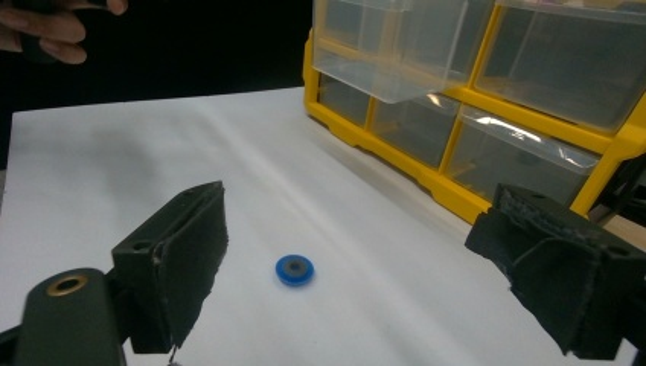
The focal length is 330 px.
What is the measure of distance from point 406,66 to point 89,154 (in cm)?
35.0

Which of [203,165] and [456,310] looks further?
[203,165]

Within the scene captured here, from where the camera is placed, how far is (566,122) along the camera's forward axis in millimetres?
254

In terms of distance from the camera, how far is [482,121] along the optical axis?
0.302 m

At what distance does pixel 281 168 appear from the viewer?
1.270ft

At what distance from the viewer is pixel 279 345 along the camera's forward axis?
8.08 inches

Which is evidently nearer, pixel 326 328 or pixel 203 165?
pixel 326 328

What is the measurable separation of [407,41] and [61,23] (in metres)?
0.292

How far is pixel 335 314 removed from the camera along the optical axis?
228 millimetres

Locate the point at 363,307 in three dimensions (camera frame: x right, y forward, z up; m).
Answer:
(0.029, 0.236, -0.089)

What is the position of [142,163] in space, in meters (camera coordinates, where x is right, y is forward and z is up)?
(-0.198, 0.364, 0.020)

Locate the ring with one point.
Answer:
(294,269)

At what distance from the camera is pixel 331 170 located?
1.303 ft

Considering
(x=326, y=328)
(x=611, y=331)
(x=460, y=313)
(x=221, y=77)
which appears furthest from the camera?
(x=221, y=77)

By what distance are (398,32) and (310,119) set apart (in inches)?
11.45

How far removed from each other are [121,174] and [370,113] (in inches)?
11.64

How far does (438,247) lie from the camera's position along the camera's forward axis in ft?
0.981

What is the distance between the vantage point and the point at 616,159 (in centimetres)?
22.8
